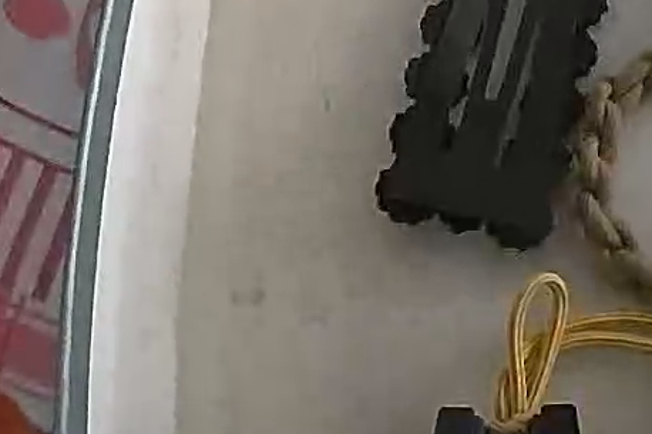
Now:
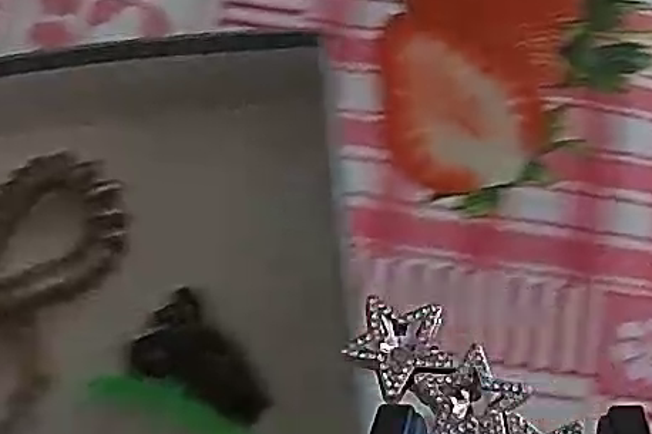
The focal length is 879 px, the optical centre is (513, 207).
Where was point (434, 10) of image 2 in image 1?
out of view
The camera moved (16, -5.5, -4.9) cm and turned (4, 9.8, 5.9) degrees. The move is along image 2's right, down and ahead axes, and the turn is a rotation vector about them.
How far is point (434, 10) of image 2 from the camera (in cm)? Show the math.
Same point in image 1: out of view, so can't triangulate
Depth ≈ 26.1 cm
